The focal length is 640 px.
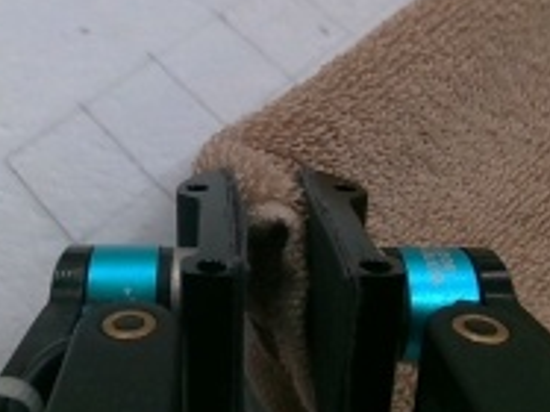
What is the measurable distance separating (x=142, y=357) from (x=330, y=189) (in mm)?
45

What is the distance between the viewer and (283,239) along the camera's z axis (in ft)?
0.32

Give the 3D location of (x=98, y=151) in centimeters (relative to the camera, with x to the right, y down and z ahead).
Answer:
(-3.6, -1.1, 12.5)

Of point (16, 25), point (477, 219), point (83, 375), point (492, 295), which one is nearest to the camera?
point (83, 375)

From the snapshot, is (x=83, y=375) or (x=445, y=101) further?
(x=445, y=101)

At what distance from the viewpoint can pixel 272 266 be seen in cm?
9.7

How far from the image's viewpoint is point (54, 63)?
133 millimetres

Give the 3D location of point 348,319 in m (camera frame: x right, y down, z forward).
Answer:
(0.009, 0.014, 0.079)

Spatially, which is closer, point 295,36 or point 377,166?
point 377,166

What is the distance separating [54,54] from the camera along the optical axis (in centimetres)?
13.4

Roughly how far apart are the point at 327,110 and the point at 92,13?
0.06 meters

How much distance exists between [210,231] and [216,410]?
0.02 meters

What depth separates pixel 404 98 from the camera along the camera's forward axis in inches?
4.94

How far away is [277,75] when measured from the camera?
14.1 cm

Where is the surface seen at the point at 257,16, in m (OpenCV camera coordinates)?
(-0.004, -0.044, 0.148)

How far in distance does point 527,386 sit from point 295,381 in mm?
36

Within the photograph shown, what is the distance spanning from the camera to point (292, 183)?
102 millimetres

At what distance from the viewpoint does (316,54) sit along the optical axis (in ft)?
0.48

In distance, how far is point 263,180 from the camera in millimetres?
102

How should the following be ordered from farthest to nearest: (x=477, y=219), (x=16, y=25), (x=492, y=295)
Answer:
(x=16, y=25), (x=477, y=219), (x=492, y=295)

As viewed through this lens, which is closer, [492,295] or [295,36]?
[492,295]

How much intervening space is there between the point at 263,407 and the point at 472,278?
0.03 metres

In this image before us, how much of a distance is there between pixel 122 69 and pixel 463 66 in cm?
7.1
